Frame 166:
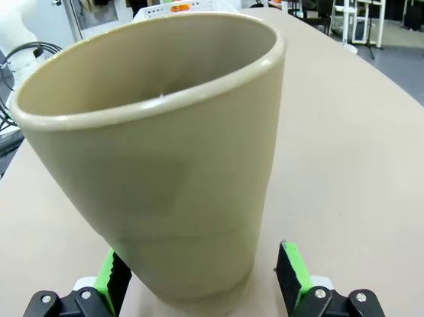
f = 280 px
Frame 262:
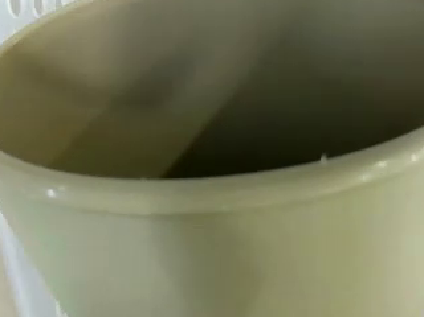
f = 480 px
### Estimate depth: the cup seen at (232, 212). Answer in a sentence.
I'd estimate 4.7 cm.

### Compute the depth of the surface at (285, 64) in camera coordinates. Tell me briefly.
About 11.2 cm.

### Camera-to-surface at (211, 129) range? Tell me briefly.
About 12.1 cm.

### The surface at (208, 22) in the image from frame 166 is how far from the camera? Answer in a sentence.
That's 10.0 cm.

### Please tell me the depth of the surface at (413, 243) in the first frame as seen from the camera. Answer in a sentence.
It's about 17.5 cm away.

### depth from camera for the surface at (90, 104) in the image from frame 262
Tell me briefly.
About 10.5 cm from the camera.

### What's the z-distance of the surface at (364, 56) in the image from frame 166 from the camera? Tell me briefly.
Roughly 258.7 cm from the viewpoint.

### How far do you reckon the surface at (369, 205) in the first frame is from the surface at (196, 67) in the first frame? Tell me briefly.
~19.1 cm

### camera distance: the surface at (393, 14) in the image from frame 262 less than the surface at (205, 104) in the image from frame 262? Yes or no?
Yes.

